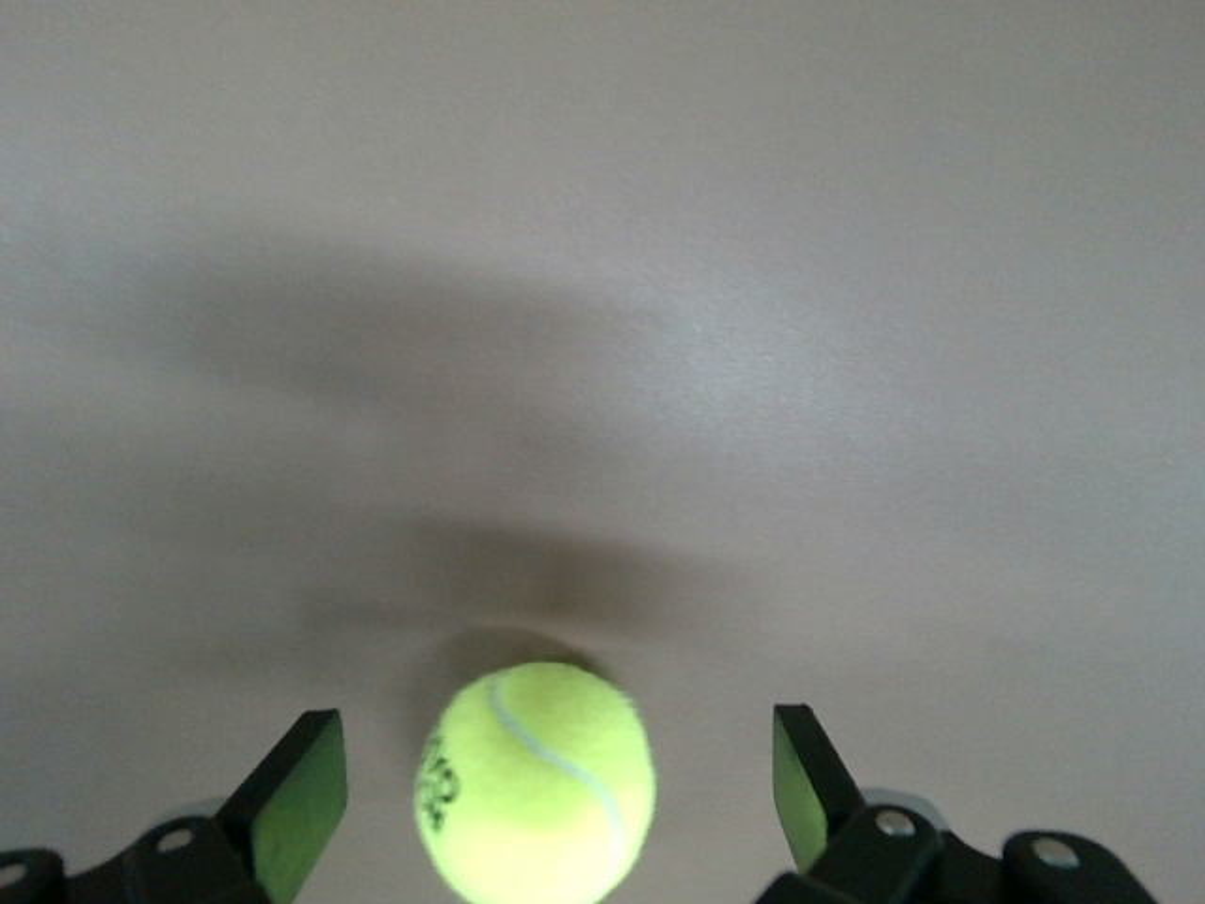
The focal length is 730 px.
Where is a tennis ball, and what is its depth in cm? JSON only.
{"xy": [537, 780], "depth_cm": 19.0}
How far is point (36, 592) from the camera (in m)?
0.224
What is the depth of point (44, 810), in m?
0.234
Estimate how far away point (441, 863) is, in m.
0.193
